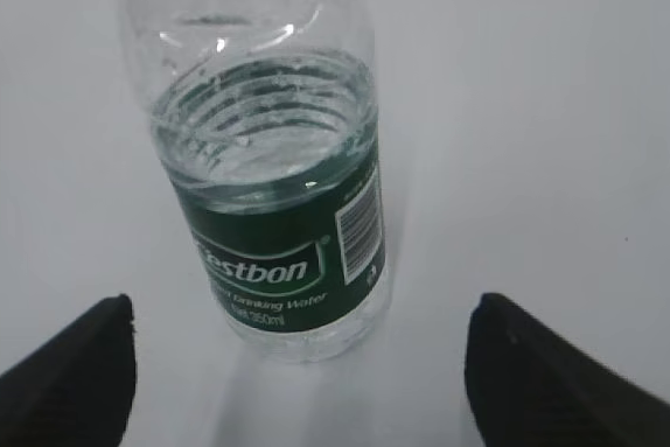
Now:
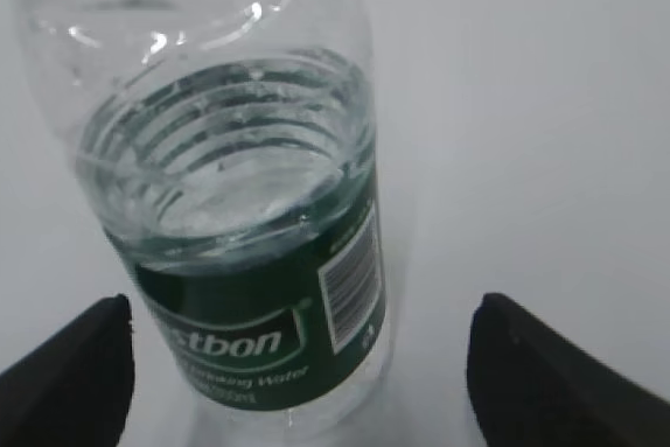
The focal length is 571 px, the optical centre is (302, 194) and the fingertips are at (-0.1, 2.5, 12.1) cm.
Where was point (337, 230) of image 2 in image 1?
[349, 183]
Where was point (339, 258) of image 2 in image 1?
[350, 205]
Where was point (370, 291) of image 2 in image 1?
[373, 237]
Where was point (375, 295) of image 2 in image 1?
[377, 241]
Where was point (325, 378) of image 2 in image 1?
[339, 305]
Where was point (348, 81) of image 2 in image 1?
[356, 74]
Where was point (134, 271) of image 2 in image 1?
[190, 211]
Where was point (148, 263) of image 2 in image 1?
[202, 203]
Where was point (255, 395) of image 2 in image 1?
[284, 317]
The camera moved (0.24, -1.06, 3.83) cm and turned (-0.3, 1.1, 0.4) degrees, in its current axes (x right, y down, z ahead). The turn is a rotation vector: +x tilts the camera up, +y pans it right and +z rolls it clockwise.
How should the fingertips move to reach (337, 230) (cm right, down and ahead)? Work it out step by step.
Match in image 1: (349, 183)
Lens distortion: small
Without the rotation = (349, 183) rotated by (0.3, -1.1, -0.4) degrees = (338, 180)
Shift in y = 180 - 230 = -50 px
Pixels from centre = 180 - 194 = -14 px
Depth = (focal length · move down - pixels from centre · move ahead) / shift = (571 · (-1.06) - (-14) · 3.83) / (-50) = (-605.26 - (-53.62)) / (-50) = -551.64 / (-50) = 11.0 cm
Right of the camera = (x - centre x) · depth / focal length = (337 - 302) · 11.0 / 571 = 0.7 cm
Down from the camera = (y - centre y) · depth / focal length = (230 - 194) · 11.0 / 571 = 0.7 cm
From the fingertips = (right, down, depth) - fingertips = (0.7, 0.7, 11.0) - (-0.1, 2.5, 12.1) = (0.8, -1.8, -1.1) cm
Between the fingers? no
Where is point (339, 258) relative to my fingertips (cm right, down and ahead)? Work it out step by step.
Match in image 1: (350, 205)
Lens distortion: small
Without the rotation = (350, 205) rotated by (0.3, -1.1, -0.4) degrees = (339, 202)
Shift in y = 202 - 258 = -56 px
Pixels from centre = 202 - 194 = 8 px
Depth = (focal length · move down - pixels from centre · move ahead) / shift = (571 · (-1.06) - 8 · 3.83) / (-56) = (-605.26 - 30.64) / (-56) = -635.9 / (-56) = 11.4 cm
Right of the camera = (x - centre x) · depth / focal length = (339 - 302) · 11.4 / 571 = 0.7 cm
Down from the camera = (y - centre y) · depth / focal length = (258 - 194) · 11.4 / 571 = 1.3 cm
From the fingertips = (right, down, depth) - fingertips = (0.7, 1.3, 11.4) - (-0.1, 2.5, 12.1) = (0.8, -1.2, -0.7) cm
Between the fingers? maybe
